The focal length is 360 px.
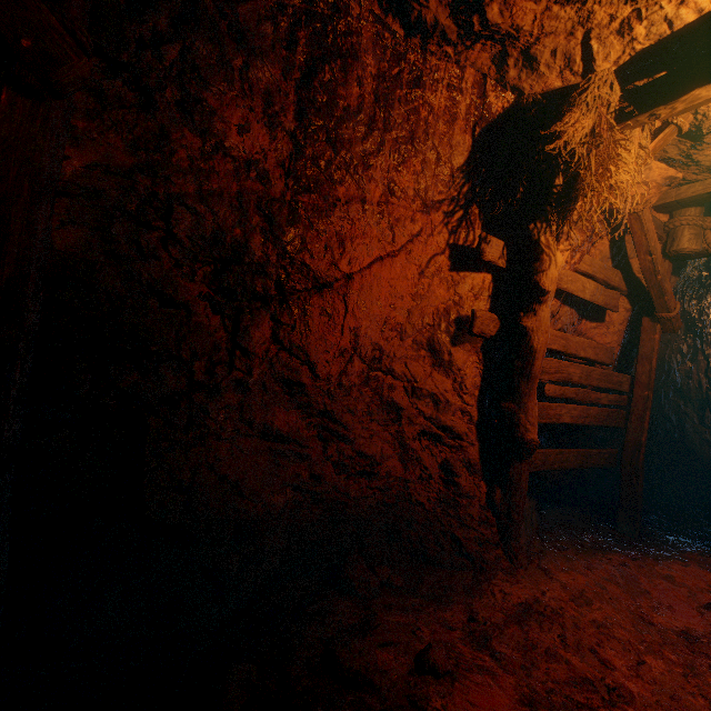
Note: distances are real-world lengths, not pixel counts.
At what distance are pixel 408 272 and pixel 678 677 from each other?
3.39 metres

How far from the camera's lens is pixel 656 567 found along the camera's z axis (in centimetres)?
365

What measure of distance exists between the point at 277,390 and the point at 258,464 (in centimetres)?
58

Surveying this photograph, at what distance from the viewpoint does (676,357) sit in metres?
6.37

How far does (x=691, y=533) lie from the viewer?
16.8ft

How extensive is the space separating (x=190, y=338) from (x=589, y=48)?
3.84 meters

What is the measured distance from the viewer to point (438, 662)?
6.30 feet

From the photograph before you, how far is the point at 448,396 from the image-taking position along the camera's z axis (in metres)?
3.42

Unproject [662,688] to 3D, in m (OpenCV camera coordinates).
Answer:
(1.88, 2.04, 2.18)

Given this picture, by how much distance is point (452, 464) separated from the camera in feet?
11.1

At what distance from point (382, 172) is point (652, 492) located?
7.14 m

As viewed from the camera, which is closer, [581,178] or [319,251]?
[319,251]

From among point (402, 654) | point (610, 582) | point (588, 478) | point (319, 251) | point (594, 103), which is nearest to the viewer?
point (402, 654)

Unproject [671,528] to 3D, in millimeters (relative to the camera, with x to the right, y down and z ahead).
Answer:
(4654, 2544, 5234)

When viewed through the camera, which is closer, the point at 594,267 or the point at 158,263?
the point at 158,263

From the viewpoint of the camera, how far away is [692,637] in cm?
279

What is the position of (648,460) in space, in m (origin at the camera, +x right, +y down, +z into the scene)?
(5.19, 1.86, 6.31)

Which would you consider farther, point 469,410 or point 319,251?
point 469,410

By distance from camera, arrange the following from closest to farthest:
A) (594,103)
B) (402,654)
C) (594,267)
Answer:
1. (402,654)
2. (594,103)
3. (594,267)

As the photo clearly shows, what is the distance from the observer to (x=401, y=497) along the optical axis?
3.40 m

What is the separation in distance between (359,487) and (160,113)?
3142mm

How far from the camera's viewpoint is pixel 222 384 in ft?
8.05

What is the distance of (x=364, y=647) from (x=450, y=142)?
3908mm
